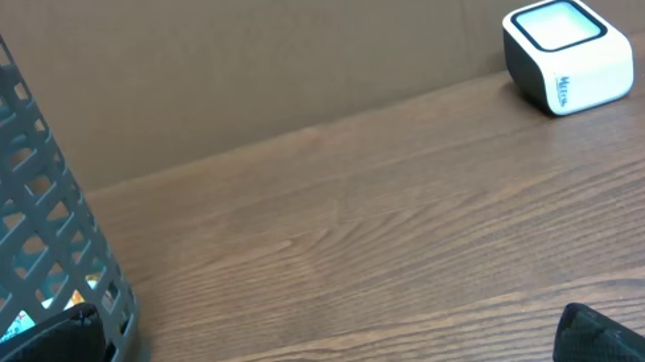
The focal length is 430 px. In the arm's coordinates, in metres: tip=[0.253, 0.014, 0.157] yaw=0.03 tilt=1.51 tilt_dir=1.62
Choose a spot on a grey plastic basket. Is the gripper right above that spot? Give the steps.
Grey plastic basket: at (0, 241)
Going straight down, the gripper lands: below the picture
Error right in the picture ≈ -0.167 m
Error up in the picture ≈ 0.100 m
Picture right, in the arm's axes = (cos(yaw), sin(yaw)) = (cos(0.03), sin(0.03)) = (1.000, 0.030)
Picture up, in the arm's axes = (-sin(yaw), cos(yaw)) = (-0.030, 1.000)
Move = error right × picture right + error up × picture up = -0.167 × (1.000, 0.030) + 0.100 × (-0.030, 1.000) = (-0.170, 0.095) m
Target = tip + move = (0.253, 0.014) + (-0.170, 0.095) = (0.083, 0.109) m
Distance to move = √((-0.170)² + 0.095²) = 0.195 m
Lined up (within 0.02 m)? 0.195 ≥ 0.02, so no
